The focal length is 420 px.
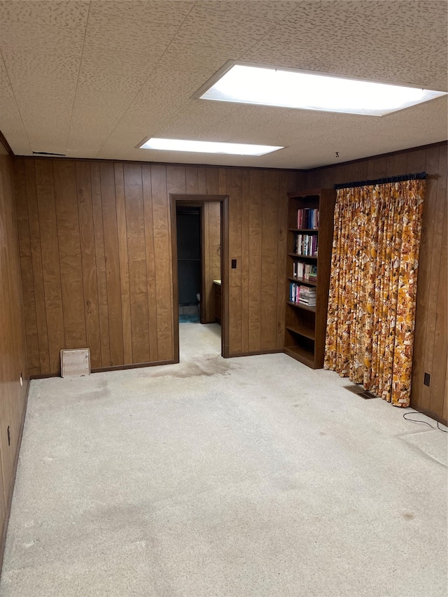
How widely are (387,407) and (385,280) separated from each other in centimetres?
118

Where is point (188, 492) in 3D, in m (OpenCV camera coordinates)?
(-0.22, 1.22, 2.64)

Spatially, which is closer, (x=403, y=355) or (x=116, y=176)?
(x=403, y=355)

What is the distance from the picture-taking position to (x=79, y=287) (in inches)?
181

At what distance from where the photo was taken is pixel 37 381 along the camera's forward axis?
448cm

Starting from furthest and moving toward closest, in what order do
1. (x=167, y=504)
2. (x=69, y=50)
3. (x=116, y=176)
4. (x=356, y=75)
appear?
(x=116, y=176), (x=167, y=504), (x=356, y=75), (x=69, y=50)

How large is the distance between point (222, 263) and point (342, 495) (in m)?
3.16

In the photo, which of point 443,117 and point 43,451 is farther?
point 43,451

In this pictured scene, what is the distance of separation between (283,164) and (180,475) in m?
3.47

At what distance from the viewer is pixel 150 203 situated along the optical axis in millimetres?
4707

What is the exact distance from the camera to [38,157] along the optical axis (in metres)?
4.23

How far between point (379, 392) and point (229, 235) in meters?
2.43

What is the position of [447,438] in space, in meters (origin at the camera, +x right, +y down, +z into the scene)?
(1.75, 1.09, 3.27)

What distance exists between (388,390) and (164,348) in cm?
252

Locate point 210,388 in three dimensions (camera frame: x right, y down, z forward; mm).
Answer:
(-142, 933, 4363)

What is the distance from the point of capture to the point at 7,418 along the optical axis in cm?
265

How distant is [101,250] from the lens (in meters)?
4.61

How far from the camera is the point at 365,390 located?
4.24 m

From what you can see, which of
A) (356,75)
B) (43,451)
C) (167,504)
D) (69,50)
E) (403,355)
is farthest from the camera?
(403,355)

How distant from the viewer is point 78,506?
2.51 metres

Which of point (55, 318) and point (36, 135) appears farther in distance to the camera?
point (55, 318)

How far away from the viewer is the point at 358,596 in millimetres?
1889

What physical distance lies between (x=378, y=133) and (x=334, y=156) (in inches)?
45.0
